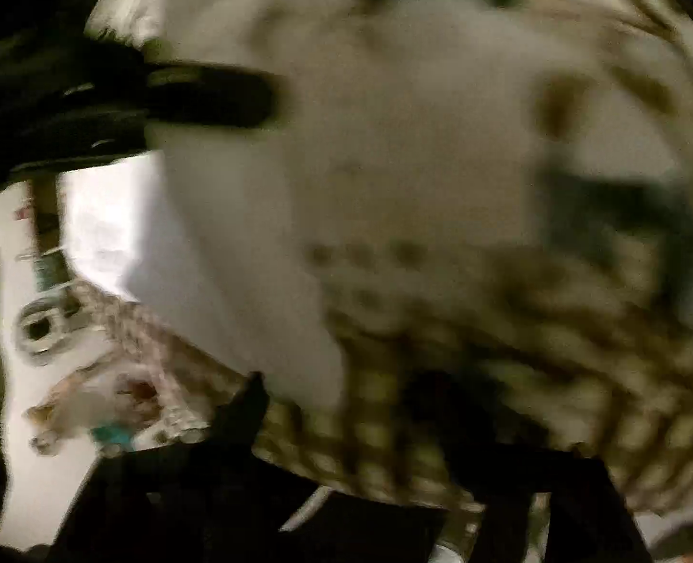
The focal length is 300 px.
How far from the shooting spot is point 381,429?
0.418ft

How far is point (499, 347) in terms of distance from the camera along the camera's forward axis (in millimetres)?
93

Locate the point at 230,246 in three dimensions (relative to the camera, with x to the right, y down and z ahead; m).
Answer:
(-0.058, -0.018, 0.139)

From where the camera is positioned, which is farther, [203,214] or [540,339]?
[203,214]

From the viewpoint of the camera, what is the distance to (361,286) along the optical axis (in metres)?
0.11

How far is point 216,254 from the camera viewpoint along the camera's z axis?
14.7 cm

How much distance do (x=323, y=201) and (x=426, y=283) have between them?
0.05m

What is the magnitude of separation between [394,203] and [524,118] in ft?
0.17

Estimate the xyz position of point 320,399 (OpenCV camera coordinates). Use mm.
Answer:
(-14, 61, 145)

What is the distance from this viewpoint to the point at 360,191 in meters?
0.10

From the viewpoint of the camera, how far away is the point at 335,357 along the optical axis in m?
0.13

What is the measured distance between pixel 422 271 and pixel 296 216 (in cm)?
5.3

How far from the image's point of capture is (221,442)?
0.249 ft

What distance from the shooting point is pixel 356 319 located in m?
0.12

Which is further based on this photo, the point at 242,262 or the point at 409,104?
the point at 242,262

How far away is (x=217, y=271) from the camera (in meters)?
0.15

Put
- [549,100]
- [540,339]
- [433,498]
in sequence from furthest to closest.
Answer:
1. [433,498]
2. [540,339]
3. [549,100]

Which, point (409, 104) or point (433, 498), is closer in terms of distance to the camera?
point (409, 104)

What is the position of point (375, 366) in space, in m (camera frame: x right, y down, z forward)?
(0.012, 0.036, 0.121)

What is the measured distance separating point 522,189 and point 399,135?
0.137 ft

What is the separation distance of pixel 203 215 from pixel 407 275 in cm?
11.0

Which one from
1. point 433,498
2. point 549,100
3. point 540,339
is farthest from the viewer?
point 433,498

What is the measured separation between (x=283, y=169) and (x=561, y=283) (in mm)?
109
